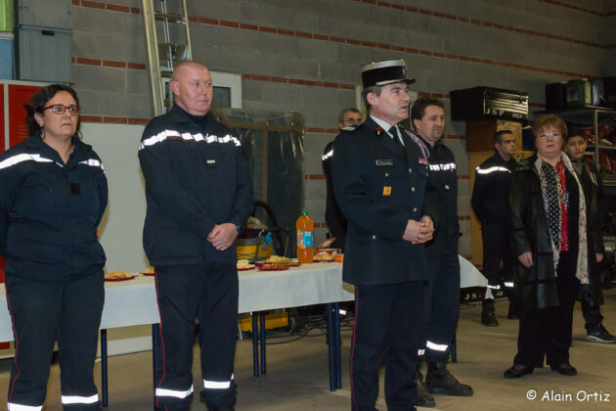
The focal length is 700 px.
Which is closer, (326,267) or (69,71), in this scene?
(326,267)

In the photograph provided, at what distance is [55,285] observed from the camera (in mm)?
2828

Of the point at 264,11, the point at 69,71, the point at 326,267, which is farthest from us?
the point at 264,11

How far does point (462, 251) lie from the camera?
8484 mm

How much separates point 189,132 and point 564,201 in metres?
2.32

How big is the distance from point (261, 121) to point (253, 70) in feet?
2.39

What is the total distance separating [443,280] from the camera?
387 centimetres

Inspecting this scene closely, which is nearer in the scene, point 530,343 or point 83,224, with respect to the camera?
point 83,224

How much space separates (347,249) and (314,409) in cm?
116

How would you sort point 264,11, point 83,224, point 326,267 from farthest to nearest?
point 264,11
point 326,267
point 83,224

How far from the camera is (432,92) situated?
27.0 ft

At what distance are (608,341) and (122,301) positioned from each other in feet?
12.6

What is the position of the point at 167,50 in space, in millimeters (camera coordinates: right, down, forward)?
(-1216, -1343, 6078)

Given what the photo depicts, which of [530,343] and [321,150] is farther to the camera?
[321,150]

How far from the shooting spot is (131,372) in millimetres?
4836

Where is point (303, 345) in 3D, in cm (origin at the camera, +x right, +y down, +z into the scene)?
(-4, 113, 563)

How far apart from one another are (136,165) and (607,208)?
6.02 meters

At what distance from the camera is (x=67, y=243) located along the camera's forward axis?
2.86 m

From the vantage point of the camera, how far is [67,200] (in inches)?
114

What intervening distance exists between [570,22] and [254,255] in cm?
733

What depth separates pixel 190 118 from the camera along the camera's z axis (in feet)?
10.8

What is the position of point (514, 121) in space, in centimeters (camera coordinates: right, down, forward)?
(245, -99, 832)

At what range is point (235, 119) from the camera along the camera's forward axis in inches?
244
